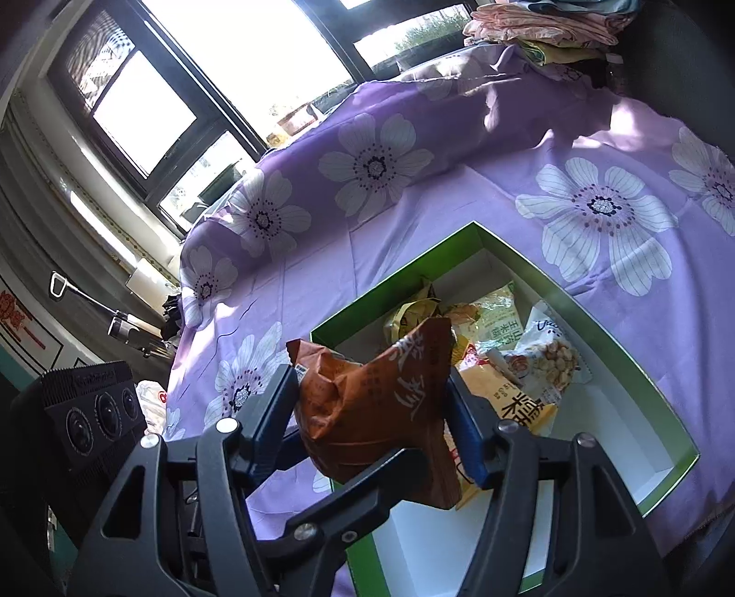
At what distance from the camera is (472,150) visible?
434mm

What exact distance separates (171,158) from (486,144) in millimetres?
1355

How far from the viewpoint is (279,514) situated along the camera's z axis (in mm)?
227

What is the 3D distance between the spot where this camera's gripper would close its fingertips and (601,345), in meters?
0.143

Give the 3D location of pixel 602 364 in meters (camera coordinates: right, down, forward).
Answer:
(0.156, 0.044, 0.137)

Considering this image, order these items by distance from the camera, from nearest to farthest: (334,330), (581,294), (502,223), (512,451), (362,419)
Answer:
(512,451)
(362,419)
(581,294)
(334,330)
(502,223)

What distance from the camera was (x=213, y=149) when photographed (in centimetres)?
103.6

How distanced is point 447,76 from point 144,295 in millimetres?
1410

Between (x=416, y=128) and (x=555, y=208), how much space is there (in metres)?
0.333

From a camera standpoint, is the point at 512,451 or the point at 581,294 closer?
the point at 512,451

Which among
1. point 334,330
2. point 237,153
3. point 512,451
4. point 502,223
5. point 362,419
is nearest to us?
point 512,451

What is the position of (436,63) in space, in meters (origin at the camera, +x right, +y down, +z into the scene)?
(0.135, -0.476, 0.409)

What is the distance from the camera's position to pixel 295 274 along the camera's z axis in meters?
0.537

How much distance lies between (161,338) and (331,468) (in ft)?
5.264

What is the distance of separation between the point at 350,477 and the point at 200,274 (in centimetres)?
80.4

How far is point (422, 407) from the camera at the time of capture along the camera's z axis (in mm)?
96

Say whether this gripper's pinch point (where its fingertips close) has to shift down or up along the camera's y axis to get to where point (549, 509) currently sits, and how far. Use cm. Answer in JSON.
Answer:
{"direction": "down", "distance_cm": 10.9}

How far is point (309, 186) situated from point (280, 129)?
80.7 centimetres

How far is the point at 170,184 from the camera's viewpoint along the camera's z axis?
107.2 centimetres

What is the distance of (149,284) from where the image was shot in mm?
996

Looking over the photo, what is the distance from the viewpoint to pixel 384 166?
1.770 feet

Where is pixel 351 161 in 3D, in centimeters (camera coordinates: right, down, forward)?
(-3.8, -29.3, 55.1)

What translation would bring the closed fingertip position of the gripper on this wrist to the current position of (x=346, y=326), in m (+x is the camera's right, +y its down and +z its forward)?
(-0.025, -0.009, 0.157)

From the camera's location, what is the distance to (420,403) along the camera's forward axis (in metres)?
0.096

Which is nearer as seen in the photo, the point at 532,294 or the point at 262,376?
the point at 532,294

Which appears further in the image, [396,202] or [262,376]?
[396,202]

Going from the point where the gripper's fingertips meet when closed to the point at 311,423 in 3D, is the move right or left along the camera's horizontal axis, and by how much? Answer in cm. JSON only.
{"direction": "left", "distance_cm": 2.3}
